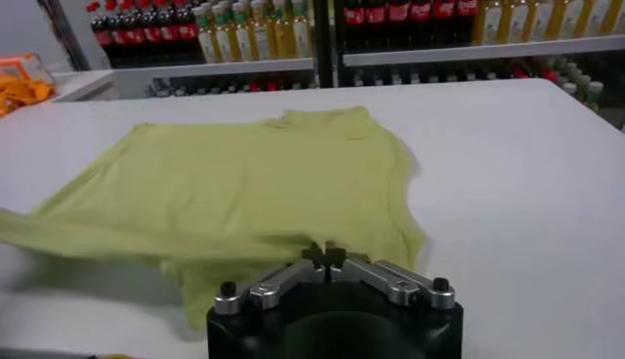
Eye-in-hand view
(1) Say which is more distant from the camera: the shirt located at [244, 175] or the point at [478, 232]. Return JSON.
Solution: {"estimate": "shirt located at [244, 175]"}
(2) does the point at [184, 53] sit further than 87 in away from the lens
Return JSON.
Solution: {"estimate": false}
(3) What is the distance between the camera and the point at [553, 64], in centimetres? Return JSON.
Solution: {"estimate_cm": 118.6}
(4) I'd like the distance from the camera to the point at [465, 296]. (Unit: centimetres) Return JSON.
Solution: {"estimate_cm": 29.1}
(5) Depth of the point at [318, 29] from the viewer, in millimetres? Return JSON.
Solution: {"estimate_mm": 1009}
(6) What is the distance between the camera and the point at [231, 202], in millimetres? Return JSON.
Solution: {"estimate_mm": 424}
